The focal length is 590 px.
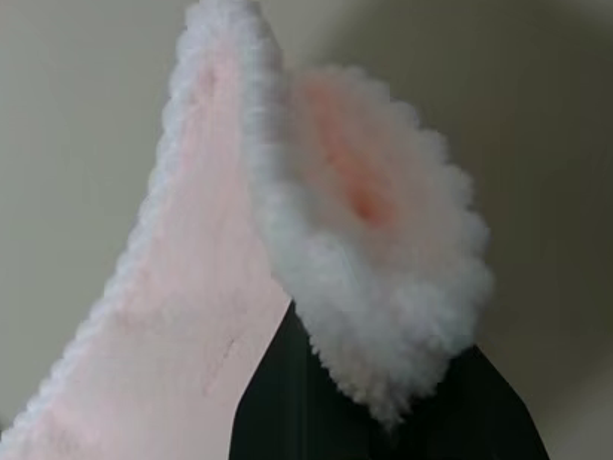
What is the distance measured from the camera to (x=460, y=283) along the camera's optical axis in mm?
68

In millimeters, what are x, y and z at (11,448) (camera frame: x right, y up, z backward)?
(-106, -78, -209)

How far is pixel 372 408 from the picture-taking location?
6.2cm

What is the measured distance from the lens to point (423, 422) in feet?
0.204

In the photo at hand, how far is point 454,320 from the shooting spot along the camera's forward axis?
65mm

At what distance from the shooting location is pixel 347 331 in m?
0.065

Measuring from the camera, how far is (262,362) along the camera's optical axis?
6.7cm

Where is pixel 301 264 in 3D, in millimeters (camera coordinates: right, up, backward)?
(-1, -4, -68)

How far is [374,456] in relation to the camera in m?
0.060

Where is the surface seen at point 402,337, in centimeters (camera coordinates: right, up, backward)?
(1.0, -1.2, -6.5)

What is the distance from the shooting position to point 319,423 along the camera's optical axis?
6.1cm

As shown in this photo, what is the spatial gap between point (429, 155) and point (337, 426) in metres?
0.048

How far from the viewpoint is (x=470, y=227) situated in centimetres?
7.7

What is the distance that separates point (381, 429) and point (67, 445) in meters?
0.162

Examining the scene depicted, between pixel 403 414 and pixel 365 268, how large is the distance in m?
0.016

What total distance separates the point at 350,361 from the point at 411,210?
0.076 feet
